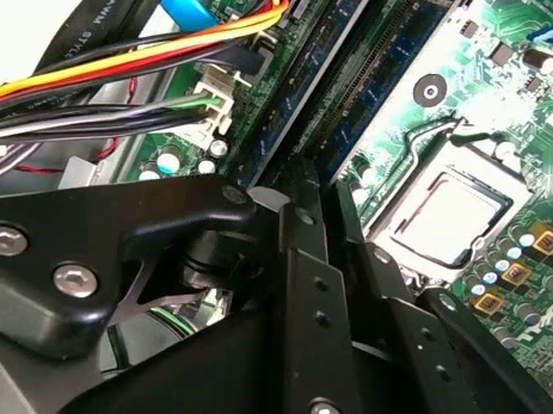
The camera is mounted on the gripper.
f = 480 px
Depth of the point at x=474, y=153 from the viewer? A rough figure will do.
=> 175 millimetres
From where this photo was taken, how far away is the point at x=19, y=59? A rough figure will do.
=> 172 millimetres
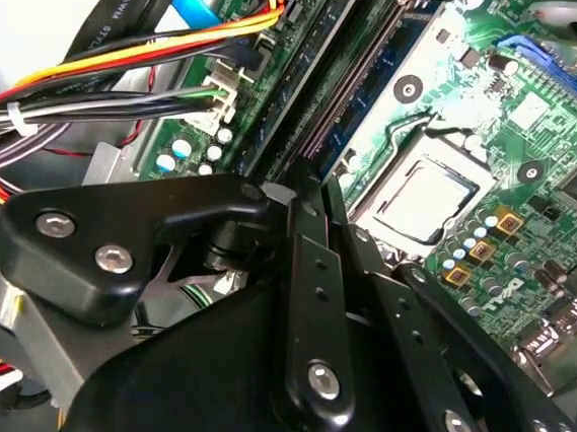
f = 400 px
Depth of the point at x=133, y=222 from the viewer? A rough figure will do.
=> 83 millimetres
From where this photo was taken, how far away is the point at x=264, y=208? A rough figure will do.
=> 115 millimetres
